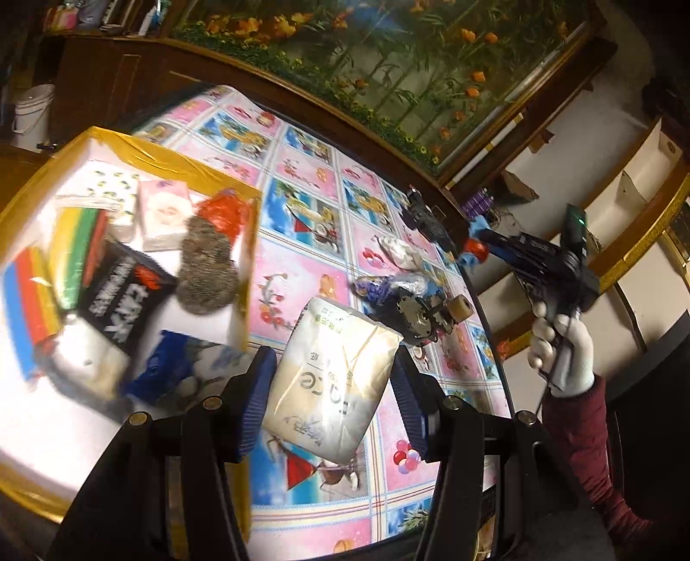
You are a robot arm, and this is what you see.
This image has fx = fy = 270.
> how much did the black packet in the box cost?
Can't tell its cost from the photo.
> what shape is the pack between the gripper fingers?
It's roughly rectangular with rounded corners.
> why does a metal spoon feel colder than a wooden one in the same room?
Metal conducts heat away from your hand faster than wood does.
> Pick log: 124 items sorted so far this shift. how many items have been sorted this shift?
124 items.
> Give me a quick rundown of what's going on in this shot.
A black gripper is holding a pale plastic-wrapped pack over a table with a colorful patterned cloth. On the left there's a white box with yellow edges holding assorted packets, and more items are scattered across the table. On the right, a gloved hand holds another black gripper device.
> Can you tell if the tabletop near 311,268 is more than 710 millimetres away from the camera? Write 1 for yes and 0 for no.
0
